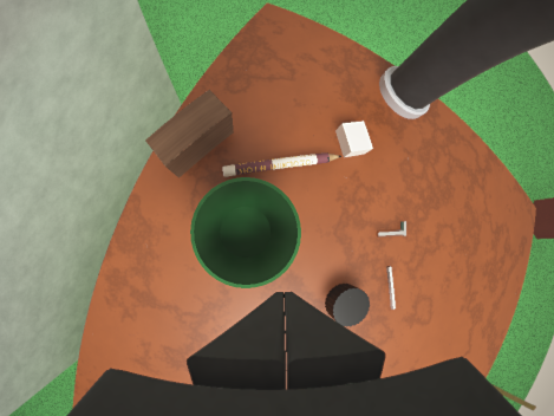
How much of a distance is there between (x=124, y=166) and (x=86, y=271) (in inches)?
17.57

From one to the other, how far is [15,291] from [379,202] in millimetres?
869

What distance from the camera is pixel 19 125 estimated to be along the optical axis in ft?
0.856

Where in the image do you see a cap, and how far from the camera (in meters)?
(347, 304), 0.252 meters

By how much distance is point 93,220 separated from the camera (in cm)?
68.5

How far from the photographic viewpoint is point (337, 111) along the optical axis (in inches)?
11.94

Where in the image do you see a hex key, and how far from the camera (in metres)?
(393, 233), 0.290 metres

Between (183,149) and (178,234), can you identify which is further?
(178,234)

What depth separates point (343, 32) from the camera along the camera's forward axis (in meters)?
1.212

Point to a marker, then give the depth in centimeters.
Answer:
[278, 163], 27.3 centimeters

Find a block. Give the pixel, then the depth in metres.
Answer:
(191, 134), 0.220 metres

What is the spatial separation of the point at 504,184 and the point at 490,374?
2243 mm

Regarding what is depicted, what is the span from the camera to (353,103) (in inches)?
12.15

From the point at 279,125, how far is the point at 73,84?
0.497m

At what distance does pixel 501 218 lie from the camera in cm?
34.0

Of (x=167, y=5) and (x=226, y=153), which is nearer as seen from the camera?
(x=226, y=153)

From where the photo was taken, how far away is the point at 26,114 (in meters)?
0.267

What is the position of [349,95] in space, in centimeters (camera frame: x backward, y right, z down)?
(-30.9, 10.2, -16.0)

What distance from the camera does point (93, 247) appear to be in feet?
2.423

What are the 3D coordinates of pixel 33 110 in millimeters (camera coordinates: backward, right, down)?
(-282, -489, -200)

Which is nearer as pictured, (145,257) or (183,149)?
(183,149)

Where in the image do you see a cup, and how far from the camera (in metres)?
[246,233], 0.269 metres
